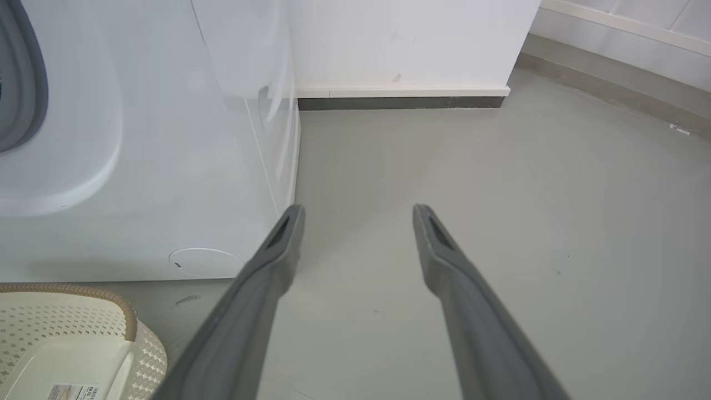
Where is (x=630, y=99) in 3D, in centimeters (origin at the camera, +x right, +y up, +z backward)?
(101.2, 35.4, -97.3)

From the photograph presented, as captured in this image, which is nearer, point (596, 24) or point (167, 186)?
point (167, 186)

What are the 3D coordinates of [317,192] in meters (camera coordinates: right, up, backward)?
(-0.093, 0.008, -0.674)

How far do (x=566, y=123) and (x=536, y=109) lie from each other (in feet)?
0.34

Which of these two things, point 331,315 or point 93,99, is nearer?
point 93,99

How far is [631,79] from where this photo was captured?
1025 mm

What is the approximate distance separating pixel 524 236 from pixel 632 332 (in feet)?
0.79

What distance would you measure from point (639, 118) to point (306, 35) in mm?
1164

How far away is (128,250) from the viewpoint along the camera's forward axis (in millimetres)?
395

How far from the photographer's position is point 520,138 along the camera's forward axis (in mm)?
838

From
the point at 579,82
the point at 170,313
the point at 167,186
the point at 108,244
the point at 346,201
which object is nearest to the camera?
the point at 167,186

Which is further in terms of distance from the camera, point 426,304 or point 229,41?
point 426,304

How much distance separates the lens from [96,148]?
0.915 ft

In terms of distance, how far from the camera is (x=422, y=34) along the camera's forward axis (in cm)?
76.4

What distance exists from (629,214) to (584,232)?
0.517 feet

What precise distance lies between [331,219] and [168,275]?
1.051 feet

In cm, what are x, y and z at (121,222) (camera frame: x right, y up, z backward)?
(-29.8, -3.5, -34.3)

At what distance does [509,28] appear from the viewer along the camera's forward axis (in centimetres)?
77.6

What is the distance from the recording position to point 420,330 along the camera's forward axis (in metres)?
0.47

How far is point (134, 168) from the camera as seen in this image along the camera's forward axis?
27.8 centimetres

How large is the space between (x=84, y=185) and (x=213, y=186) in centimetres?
15.6

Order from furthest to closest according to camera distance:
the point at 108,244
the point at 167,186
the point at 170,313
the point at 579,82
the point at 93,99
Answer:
the point at 579,82 → the point at 170,313 → the point at 108,244 → the point at 167,186 → the point at 93,99

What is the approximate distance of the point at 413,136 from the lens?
830 mm
